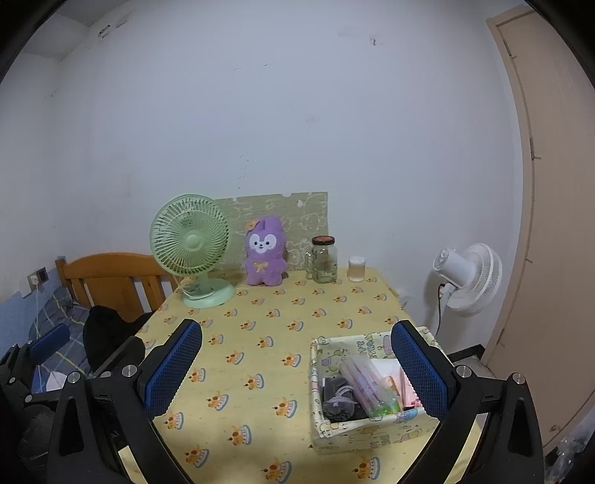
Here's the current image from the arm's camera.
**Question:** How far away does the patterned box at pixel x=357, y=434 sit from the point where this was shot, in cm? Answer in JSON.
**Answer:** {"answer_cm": 19.1}

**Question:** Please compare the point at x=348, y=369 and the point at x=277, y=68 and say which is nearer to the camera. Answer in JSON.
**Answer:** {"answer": "point at x=348, y=369"}

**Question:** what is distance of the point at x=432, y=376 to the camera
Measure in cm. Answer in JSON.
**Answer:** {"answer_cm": 6.5}

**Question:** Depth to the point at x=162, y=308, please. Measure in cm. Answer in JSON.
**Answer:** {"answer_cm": 60.0}

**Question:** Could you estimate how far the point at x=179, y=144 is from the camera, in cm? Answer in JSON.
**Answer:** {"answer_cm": 67.6}

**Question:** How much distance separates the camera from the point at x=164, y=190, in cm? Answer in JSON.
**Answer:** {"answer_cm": 72.7}

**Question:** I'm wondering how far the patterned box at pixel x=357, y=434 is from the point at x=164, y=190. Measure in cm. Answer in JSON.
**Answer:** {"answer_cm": 88.9}

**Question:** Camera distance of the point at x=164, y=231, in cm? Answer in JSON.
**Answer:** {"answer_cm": 48.3}

